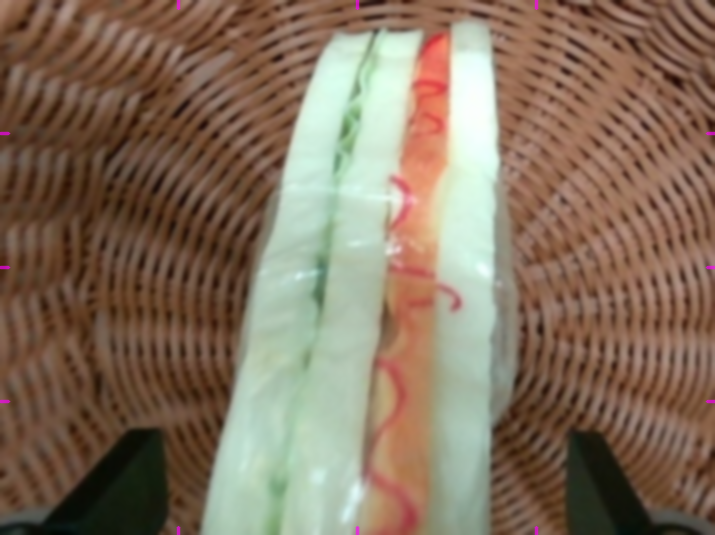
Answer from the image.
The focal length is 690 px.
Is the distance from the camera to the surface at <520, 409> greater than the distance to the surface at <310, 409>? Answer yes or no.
Yes.
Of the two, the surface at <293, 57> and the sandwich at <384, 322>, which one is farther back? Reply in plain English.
Comparing the sandwich at <384, 322> and the surface at <293, 57>, the more distant object is the surface at <293, 57>.
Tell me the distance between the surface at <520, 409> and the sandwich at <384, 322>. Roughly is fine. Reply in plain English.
distance from the surface at <520, 409> to the sandwich at <384, 322> is roughly 11 cm
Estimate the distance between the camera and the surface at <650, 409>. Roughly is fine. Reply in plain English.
From the lens, the surface at <650, 409> is about 22 cm away.
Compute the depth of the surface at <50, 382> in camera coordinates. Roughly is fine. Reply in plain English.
Looking through the camera, the surface at <50, 382> is about 23 cm away.
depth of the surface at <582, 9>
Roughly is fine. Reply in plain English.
The image puts the surface at <582, 9> at a depth of 20 cm.
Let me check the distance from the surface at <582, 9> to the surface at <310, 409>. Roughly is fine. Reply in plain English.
The straight-line distance between the surface at <582, 9> and the surface at <310, 409> is 15 cm.
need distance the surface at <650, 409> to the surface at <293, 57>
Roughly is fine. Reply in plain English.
The distance of the surface at <650, 409> from the surface at <293, 57> is about 16 cm.
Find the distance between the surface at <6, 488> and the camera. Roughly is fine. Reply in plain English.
The surface at <6, 488> sits 22 cm from the camera.
